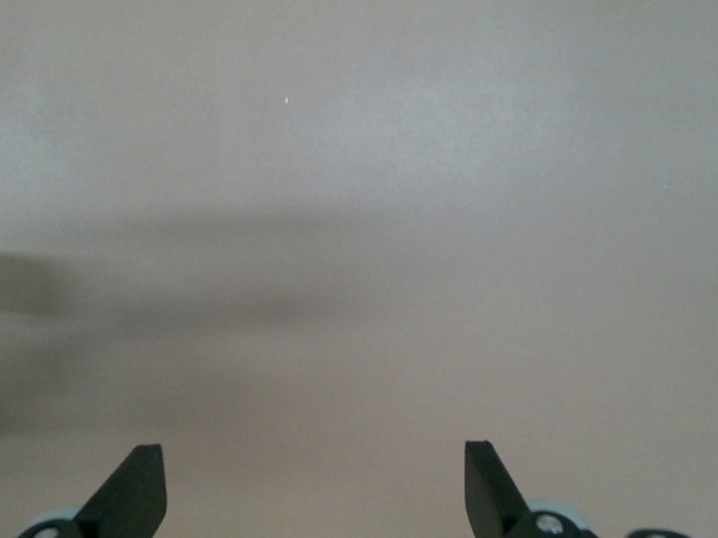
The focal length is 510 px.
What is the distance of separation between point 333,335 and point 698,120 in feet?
1.621

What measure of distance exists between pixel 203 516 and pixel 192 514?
0.016 m

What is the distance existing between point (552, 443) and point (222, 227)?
0.498 metres

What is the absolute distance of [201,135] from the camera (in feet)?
1.898

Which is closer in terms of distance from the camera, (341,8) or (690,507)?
(341,8)

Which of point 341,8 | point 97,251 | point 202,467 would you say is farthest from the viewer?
point 202,467

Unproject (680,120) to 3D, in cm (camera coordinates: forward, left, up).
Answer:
(58.9, -37.0, 17.1)

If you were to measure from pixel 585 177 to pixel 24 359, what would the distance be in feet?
2.350

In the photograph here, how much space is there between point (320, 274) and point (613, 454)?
44.8 cm

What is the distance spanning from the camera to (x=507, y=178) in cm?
59.7

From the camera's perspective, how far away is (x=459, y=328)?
63.0cm

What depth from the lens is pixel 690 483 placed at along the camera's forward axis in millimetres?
678

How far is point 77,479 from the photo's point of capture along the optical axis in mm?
656

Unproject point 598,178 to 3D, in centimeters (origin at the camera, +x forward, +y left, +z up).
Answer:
(59.9, -28.0, 10.6)

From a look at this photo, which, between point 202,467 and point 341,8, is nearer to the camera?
point 341,8

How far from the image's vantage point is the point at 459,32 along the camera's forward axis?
0.565 metres

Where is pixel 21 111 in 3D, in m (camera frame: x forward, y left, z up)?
(0.568, 0.384, 0.180)

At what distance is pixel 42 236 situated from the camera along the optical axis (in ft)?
1.953

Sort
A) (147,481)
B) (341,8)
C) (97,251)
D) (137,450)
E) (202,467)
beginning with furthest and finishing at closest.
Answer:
(202,467), (97,251), (341,8), (137,450), (147,481)

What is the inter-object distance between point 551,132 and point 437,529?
0.527 metres

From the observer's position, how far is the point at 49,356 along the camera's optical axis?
2.045 ft

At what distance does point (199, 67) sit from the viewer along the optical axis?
56.5 cm

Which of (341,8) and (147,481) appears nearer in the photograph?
(147,481)
